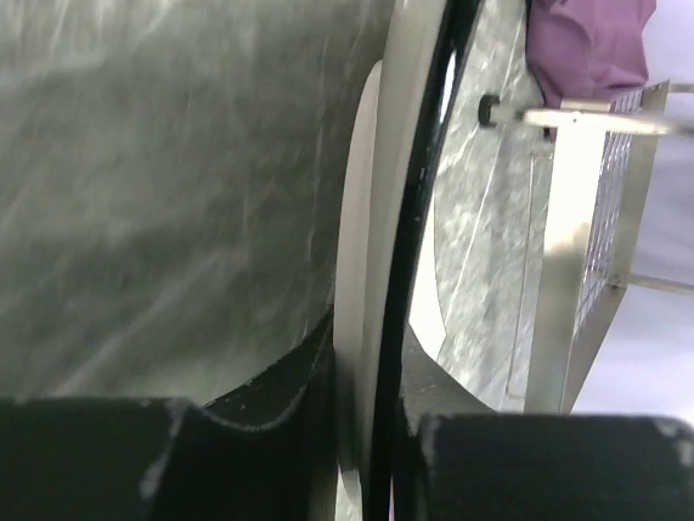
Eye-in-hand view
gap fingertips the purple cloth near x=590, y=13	33.4cm
